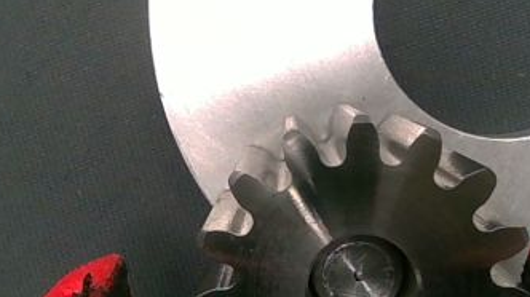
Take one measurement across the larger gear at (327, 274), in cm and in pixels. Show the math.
Physical size ≈ 4.1 cm
Edges: (209, 274), (490, 274)
Size in pixels = 490 - 209 = 281 px
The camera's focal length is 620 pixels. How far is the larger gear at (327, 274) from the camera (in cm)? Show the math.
Depth = focal length * physical size / size in pixels = 620 * 4.1 / 281 = 9.0 cm
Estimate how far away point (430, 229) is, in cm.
8.7
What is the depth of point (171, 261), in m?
0.129
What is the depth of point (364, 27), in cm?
11.9
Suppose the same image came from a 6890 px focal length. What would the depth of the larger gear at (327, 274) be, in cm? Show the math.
Depth = focal length * physical size / size in pixels = 6890 * 4.1 / 281 = 100.5 cm
